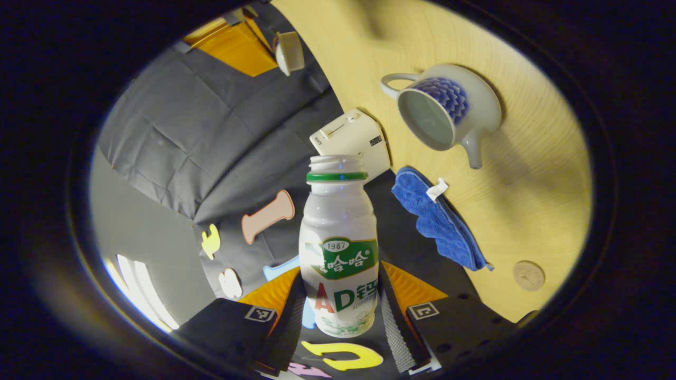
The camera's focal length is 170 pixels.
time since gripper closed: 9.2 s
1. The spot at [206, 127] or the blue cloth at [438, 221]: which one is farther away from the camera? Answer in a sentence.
The spot at [206, 127] is farther.
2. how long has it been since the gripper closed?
it's been 9.2 seconds since the gripper closed.
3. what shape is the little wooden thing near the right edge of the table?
it's round and flat, like a disc.
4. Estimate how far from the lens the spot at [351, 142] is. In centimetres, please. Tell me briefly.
Somewhere near 41.8 centimetres.
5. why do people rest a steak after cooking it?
to help it keep its juices
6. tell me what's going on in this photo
a gripper's view of a white plastic bottle with a green and red label, with a blue and white cup, a blue cloth and some colorful flat pieces around it on a wooden table and dark fabric.
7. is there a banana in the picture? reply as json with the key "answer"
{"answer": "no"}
